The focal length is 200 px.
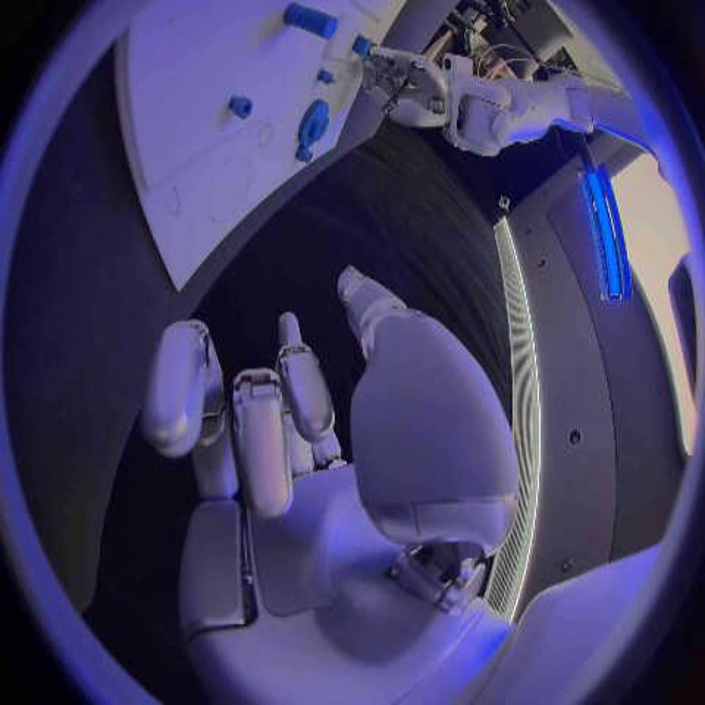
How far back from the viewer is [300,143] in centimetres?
22.4

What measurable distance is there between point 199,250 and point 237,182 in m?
0.072

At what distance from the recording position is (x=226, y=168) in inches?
5.45

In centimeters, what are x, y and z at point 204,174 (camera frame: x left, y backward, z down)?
(12.3, -11.8, -12.3)

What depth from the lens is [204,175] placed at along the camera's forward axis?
0.390 ft

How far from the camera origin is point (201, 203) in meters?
0.136

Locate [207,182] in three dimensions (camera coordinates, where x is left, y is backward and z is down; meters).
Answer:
(0.126, -0.128, -0.123)

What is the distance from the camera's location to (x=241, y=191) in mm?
184

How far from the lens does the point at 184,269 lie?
15.9 cm

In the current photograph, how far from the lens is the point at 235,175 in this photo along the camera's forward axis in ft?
0.516

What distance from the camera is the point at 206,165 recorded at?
0.113 meters

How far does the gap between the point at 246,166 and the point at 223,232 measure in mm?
69

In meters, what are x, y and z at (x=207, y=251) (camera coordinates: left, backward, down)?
(0.161, -0.185, -0.093)

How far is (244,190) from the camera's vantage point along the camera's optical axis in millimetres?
187
